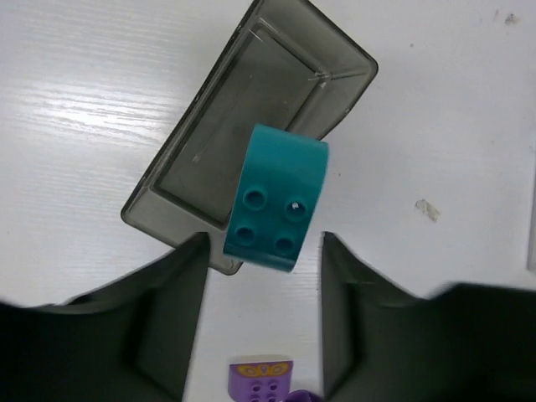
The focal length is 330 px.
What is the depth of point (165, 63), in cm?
22.8
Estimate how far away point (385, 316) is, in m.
0.061
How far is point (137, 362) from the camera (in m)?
0.072
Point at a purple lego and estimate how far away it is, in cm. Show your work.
Pixel: (254, 381)
Edges: (229, 381), (290, 381)
Apparent size = 290 - 229 = 61 px
Physical size ≈ 5.8 cm
Depth = focal length × physical size / apparent size = 330 × 5.8 / 61 = 31.4 cm
